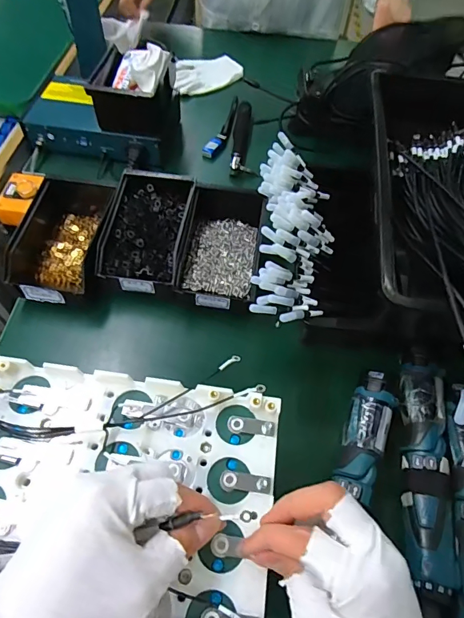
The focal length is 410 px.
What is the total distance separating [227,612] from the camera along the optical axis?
0.26 metres

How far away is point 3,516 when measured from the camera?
0.29 meters

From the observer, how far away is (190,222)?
0.55m

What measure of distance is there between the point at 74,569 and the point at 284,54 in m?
1.09

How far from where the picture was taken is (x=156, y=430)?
32.6 cm

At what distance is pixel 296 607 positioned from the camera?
0.830ft

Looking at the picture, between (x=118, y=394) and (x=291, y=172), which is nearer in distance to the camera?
(x=118, y=394)

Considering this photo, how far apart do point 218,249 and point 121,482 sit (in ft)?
1.25

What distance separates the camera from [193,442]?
0.33 meters

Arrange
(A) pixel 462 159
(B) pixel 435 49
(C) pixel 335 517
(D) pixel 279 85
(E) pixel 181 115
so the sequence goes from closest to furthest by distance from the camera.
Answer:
(C) pixel 335 517
(A) pixel 462 159
(B) pixel 435 49
(E) pixel 181 115
(D) pixel 279 85

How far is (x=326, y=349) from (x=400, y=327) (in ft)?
0.31

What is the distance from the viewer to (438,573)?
375mm

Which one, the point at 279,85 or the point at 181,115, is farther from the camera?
the point at 279,85

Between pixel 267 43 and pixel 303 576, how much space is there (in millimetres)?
1098

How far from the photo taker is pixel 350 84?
0.71m

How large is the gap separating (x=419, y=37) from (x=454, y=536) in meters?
0.71

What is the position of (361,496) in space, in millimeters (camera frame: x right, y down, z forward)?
(126, 183, 404)

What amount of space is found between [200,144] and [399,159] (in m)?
0.35

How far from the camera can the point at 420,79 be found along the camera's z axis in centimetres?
70.4

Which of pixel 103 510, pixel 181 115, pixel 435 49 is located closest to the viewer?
pixel 103 510

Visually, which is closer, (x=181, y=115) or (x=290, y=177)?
(x=290, y=177)

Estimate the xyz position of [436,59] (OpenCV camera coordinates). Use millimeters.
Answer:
(336, -410, 679)

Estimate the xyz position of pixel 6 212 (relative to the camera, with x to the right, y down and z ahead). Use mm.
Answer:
(-335, -143, 614)
